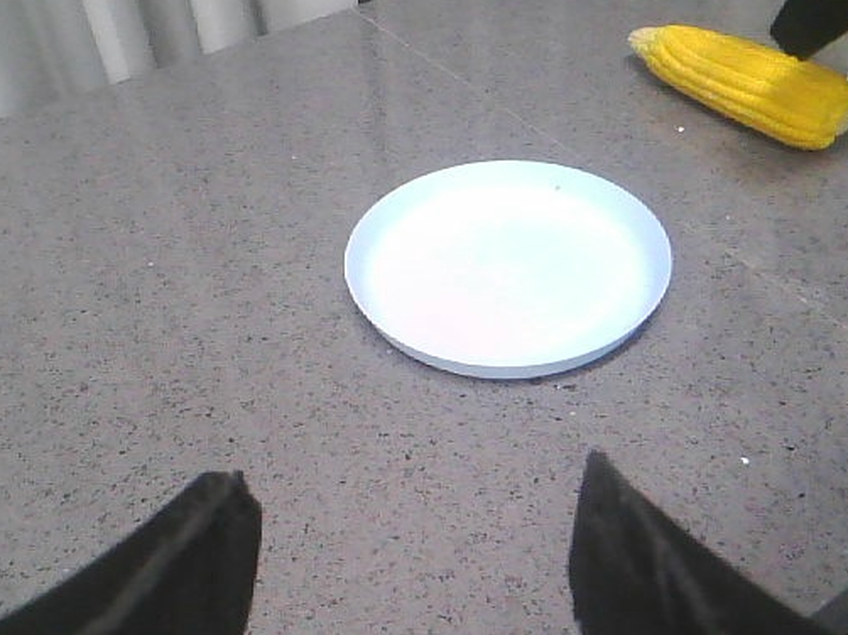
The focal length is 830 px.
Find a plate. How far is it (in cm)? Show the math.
Location: (499, 271)
Edges: (345, 269), (669, 269)
Size in pixels = 669 - 345 = 324 px
Physical size ~ 17.9 cm
Distance from the camera = focal length * physical size / size in pixels = 830 * 17.9 / 324 = 45.9 cm
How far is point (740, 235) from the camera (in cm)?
49.3
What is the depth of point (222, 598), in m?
0.103
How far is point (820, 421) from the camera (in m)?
0.392
